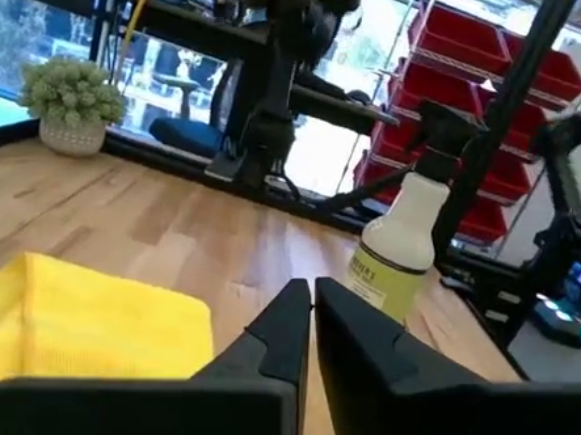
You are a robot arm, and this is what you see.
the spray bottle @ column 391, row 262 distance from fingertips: 290 millimeters.
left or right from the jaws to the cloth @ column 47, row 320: Left.
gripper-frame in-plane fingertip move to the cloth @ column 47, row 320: Left 190 millimeters, then down 131 millimeters.
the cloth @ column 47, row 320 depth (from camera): 338 millimeters.
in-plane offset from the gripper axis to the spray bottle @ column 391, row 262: Right 97 millimeters, then down 106 millimeters.
